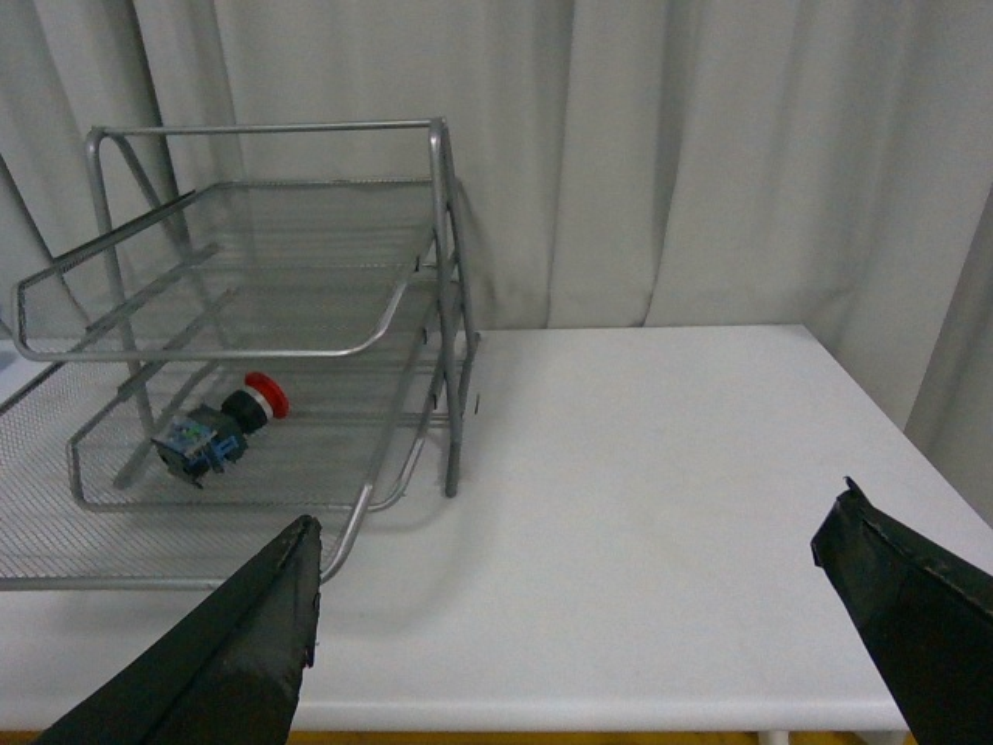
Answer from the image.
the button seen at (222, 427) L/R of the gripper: Left
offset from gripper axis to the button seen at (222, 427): 7 inches left, 6 inches down
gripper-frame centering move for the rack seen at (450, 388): 2 inches left, 7 inches down
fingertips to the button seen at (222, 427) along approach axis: 9 inches
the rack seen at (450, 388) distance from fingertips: 16 inches
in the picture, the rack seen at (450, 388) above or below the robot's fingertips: Above
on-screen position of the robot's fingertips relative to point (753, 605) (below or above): Above
